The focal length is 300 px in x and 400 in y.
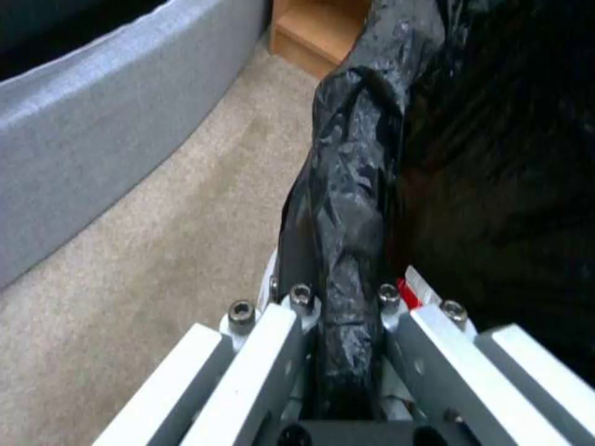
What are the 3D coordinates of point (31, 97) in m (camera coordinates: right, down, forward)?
(-0.304, -0.105, 0.342)

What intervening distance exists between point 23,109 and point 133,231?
0.616 feet

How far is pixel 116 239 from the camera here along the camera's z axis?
1.543 feet

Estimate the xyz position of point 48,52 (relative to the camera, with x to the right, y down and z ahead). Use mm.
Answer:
(-308, -155, 368)

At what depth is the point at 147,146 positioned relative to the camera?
0.503 meters

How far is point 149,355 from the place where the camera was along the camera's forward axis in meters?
0.403

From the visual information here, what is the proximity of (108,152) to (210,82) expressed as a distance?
0.763ft

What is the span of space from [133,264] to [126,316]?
64mm

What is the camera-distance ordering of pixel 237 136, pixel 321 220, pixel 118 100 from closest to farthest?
pixel 321 220, pixel 118 100, pixel 237 136

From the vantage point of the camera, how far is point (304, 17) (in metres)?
0.780

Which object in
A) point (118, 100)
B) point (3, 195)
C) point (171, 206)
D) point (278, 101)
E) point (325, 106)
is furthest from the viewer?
point (278, 101)

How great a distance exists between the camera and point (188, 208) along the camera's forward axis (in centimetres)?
52.5

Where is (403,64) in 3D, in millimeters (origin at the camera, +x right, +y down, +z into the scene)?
(47, -52, 134)

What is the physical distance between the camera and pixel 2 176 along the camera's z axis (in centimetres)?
33.9

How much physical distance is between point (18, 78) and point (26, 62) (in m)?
0.020

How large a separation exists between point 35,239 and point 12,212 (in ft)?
0.155

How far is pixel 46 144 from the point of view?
0.362 metres

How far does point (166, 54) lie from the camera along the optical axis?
1.511 feet

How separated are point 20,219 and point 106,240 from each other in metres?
0.107

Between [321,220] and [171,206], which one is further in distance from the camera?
[171,206]

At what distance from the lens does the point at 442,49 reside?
146 millimetres

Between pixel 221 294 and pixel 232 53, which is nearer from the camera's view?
pixel 221 294

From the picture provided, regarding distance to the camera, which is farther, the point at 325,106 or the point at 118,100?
the point at 118,100
